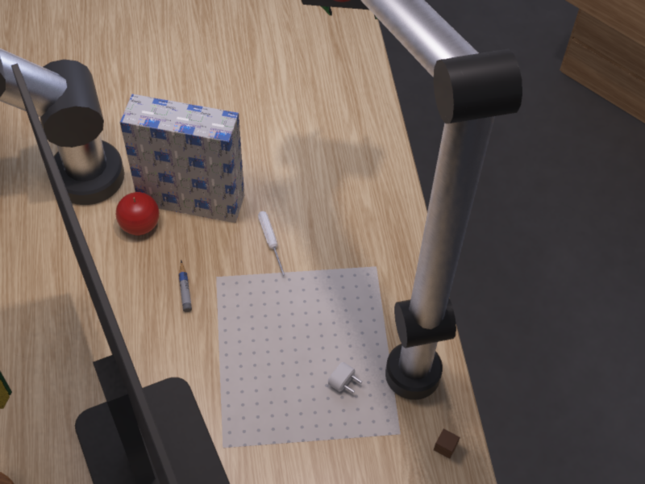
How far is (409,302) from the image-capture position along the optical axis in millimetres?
1312

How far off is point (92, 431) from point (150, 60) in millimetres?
719

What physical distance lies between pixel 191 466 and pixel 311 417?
0.18 meters

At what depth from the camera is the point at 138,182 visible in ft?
5.15

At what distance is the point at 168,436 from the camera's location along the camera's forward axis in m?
1.39

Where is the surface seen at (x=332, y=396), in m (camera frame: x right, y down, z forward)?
(0.015, 0.223, 1.441)

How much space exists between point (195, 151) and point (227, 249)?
18.5 cm

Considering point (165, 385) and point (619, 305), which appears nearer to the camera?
point (165, 385)

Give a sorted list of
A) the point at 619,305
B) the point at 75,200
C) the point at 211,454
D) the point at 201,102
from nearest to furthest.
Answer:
1. the point at 211,454
2. the point at 75,200
3. the point at 201,102
4. the point at 619,305

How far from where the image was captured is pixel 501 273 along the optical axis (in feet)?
8.23

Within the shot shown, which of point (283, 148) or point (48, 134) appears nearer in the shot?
point (48, 134)

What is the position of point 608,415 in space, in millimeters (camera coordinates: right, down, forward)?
(659, 401, 2300)

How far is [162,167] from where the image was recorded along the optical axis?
1521mm

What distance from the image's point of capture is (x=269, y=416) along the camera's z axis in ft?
4.67

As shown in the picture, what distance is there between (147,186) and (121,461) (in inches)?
17.27

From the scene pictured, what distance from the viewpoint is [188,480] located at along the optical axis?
4.452 ft

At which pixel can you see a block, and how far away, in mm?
[447,444], 1378 mm

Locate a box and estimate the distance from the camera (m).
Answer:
(185, 156), 1.487 m

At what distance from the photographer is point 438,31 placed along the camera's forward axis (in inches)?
38.42
